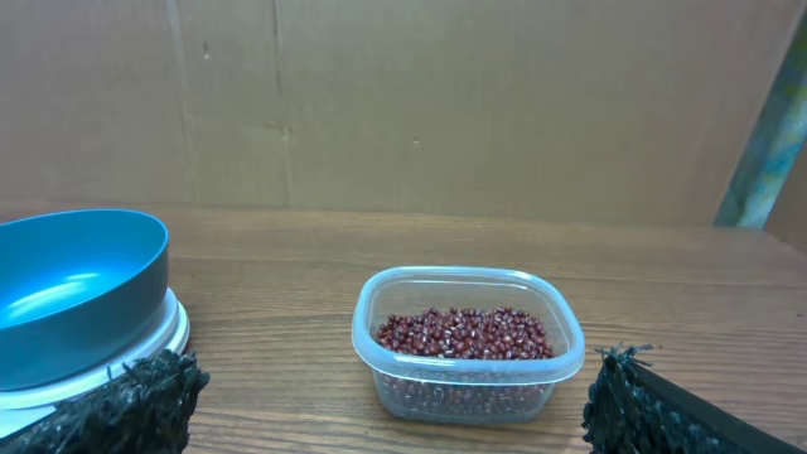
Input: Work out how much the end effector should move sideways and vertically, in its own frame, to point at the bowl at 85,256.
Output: left by 28.5 centimeters and down by 10.6 centimeters
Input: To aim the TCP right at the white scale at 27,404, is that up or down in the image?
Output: down
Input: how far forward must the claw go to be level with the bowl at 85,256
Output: 24.6 centimeters
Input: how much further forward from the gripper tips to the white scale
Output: 11.5 centimeters
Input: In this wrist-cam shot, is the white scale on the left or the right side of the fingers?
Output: left
